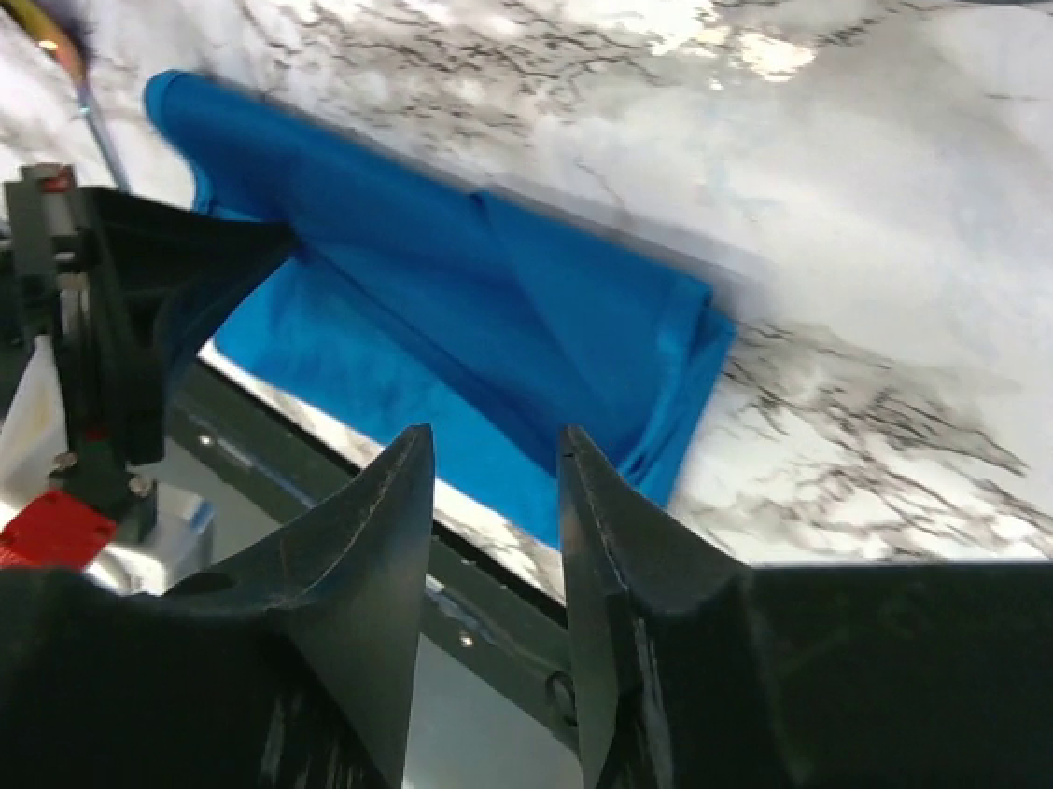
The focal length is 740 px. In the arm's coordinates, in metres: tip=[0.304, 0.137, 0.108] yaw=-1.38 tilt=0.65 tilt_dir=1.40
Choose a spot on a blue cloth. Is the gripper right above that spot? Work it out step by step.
Blue cloth: pixel (430, 303)
Where the gripper would land: (690, 248)
Offset right in the picture ≈ -0.092 m
Offset up in the picture ≈ -0.046 m
Picture right, in the arm's axes = (cos(yaw), sin(yaw)) = (cos(-1.38), sin(-1.38)) = (0.190, -0.982)
Picture up, in the arm's axes = (-sin(yaw), cos(yaw)) = (0.982, 0.190)
Move = offset right × picture right + offset up × picture up = -0.092 × (0.190, -0.982) + (-0.046) × (0.982, 0.190) = (-0.063, 0.082) m
Goal = tip + move = (0.304, 0.137) + (-0.063, 0.082) = (0.241, 0.219) m
Length of the move = √((-0.063)² + 0.082²) = 0.103 m
Lined up (within 0.02 m)? 0.103 ≥ 0.02, so no
